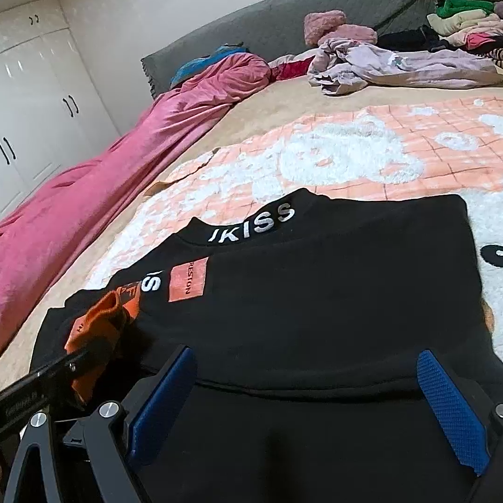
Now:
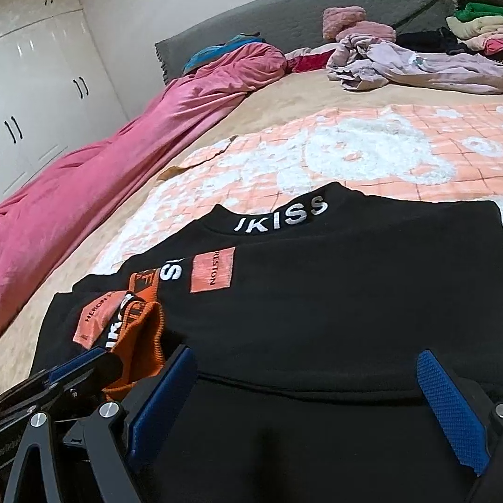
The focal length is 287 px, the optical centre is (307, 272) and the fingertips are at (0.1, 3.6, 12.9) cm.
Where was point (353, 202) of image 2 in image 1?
[320, 206]
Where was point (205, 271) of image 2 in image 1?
[181, 281]
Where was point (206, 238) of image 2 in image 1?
[185, 250]
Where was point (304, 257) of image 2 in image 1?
[271, 262]
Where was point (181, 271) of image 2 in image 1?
[160, 282]
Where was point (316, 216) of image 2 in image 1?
[283, 223]
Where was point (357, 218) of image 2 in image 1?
[323, 222]
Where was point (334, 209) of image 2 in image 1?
[301, 215]
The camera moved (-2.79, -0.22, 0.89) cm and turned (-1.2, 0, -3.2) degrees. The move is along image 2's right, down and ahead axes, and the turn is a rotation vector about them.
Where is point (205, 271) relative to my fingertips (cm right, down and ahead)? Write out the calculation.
Same point in image 1: (181, 281)
Lens distortion: too large to triangulate
Depth by eye ≈ 24.4 cm
Right of the camera ≈ -9.1 cm
Down from the camera ≈ 0.0 cm
From the fingertips = (right, down, depth) − fingertips = (-9.1, 0.0, 24.4) − (0.1, 3.6, 12.9) = (-9.2, -3.6, 11.5) cm
Is that point where the fingertips would close? no
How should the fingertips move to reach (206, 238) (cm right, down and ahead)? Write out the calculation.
Same point in image 1: (185, 250)
Lens distortion: too large to triangulate
Depth by eye ≈ 27.5 cm
Right of the camera ≈ -10.2 cm
Down from the camera ≈ -3.4 cm
From the fingertips = (right, down, depth) − fingertips = (-10.2, -3.4, 27.5) − (0.1, 3.6, 12.9) = (-10.3, -7.0, 14.6) cm
Is that point where the fingertips would close? no
